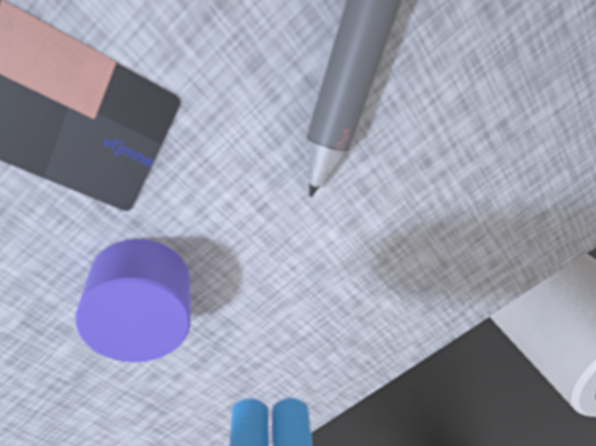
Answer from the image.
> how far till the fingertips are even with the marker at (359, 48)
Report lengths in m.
Still 0.086 metres.
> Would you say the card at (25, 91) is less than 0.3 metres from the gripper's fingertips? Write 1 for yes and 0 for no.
1
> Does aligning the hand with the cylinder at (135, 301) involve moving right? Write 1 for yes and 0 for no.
0
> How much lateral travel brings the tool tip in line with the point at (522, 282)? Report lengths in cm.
My estimate is 14.7 centimetres right.
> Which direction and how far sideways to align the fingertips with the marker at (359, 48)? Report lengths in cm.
Roughly 3.1 centimetres right for the marker at (359, 48).
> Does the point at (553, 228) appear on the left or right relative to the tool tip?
For the point at (553, 228), it's right.
